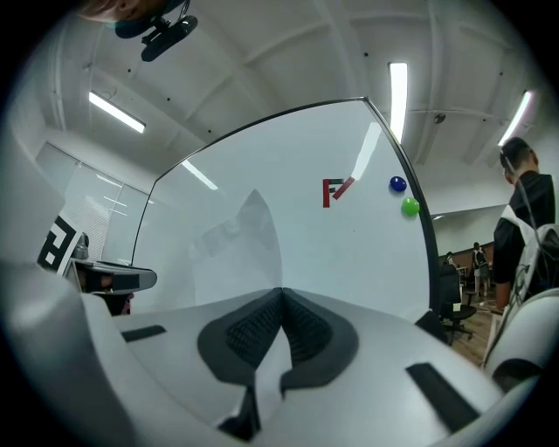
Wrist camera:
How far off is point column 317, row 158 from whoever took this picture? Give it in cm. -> 25.7
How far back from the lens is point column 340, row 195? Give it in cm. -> 21.4
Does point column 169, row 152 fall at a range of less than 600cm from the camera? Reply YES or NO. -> YES
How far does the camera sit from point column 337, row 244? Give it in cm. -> 19.1
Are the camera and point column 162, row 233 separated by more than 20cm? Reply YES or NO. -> YES
